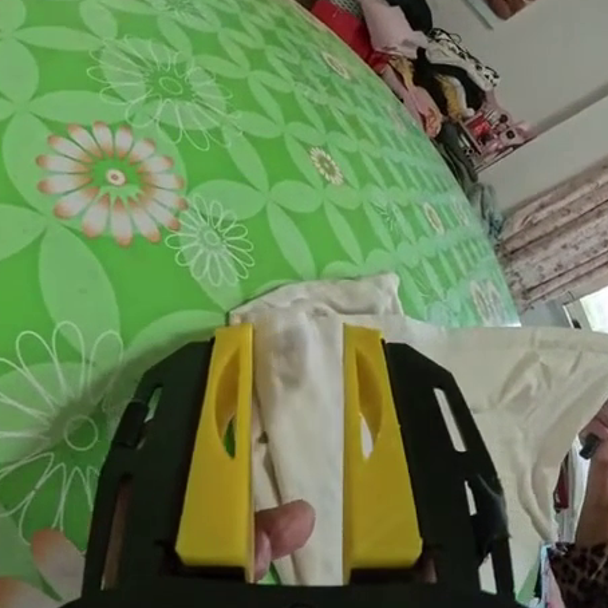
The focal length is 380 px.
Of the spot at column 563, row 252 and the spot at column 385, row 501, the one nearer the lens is the spot at column 385, row 501.
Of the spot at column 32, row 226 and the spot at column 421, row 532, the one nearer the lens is the spot at column 421, row 532.
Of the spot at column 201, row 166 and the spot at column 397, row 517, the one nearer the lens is the spot at column 397, row 517.
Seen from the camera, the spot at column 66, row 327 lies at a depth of 14.0 centimeters.
